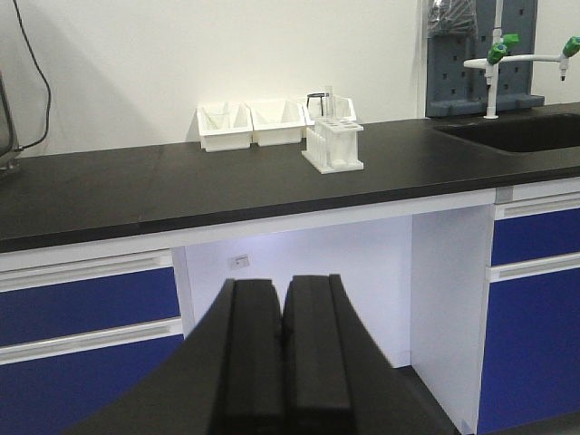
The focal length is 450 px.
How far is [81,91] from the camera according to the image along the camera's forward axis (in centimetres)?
137.3

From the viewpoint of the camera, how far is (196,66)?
4.642 feet

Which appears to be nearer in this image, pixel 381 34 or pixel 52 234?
pixel 52 234

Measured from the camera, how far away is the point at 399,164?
1014 millimetres

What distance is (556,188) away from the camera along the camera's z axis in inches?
36.52

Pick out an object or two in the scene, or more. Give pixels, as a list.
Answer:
- slim clear test tube (328, 101)

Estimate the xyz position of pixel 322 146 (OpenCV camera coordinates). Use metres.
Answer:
(0.095, -0.121, 1.029)

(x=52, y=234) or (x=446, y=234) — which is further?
(x=446, y=234)

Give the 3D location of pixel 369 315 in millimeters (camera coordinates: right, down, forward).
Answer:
(271, 361, 1378)

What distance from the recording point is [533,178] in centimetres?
89.5

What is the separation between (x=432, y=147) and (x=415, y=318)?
0.551 m

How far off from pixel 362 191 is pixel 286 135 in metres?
0.522

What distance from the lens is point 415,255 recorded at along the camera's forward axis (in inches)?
51.51

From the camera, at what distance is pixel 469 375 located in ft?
3.644

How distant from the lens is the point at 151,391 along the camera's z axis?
2.83 inches

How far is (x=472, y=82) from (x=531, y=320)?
0.886 m

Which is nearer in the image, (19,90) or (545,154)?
(545,154)

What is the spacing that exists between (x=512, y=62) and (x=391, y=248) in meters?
0.836
